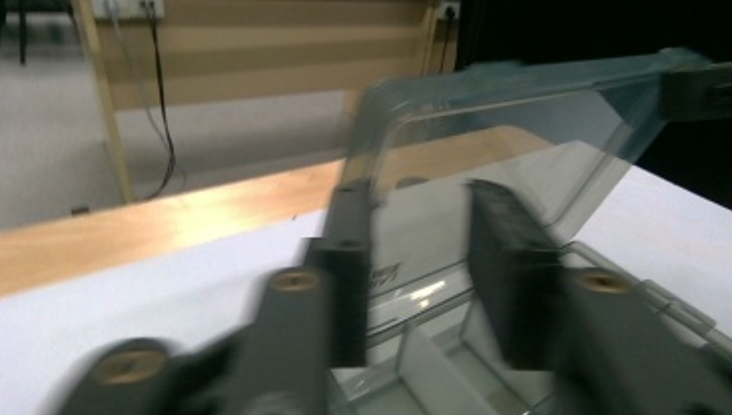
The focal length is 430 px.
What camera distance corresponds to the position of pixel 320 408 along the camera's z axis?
0.051 metres

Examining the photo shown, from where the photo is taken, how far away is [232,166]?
180.3 cm

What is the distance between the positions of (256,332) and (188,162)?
1.877 meters

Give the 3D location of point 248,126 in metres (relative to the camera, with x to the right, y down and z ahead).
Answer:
(-0.571, -0.393, 2.123)

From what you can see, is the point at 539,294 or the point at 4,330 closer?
the point at 539,294

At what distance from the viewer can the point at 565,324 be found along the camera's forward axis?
72 mm

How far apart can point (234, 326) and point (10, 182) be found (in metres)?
1.779

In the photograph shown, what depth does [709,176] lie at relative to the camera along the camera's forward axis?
0.837 metres

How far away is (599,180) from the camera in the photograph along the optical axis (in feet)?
0.782

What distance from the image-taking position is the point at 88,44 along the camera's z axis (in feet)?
3.985

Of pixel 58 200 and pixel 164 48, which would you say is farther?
pixel 58 200

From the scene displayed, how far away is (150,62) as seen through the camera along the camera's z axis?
1287 millimetres

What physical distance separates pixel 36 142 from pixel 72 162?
0.250 m

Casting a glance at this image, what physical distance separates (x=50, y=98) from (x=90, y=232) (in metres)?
2.351

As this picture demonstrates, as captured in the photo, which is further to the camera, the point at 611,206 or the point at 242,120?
the point at 242,120

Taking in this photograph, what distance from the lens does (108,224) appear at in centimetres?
34.9

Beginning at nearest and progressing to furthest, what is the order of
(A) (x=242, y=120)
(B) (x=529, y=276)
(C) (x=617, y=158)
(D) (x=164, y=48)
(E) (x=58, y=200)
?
(B) (x=529, y=276) < (C) (x=617, y=158) < (D) (x=164, y=48) < (E) (x=58, y=200) < (A) (x=242, y=120)

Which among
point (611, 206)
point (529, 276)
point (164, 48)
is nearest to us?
point (529, 276)

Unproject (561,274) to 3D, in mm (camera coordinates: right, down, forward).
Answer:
(35, 12, 77)

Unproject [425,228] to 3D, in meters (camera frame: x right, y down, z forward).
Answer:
(0.025, 0.009, 0.182)

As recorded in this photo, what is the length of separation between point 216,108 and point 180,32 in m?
0.995

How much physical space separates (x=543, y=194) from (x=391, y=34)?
5.111 feet

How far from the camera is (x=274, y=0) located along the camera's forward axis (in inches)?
54.25
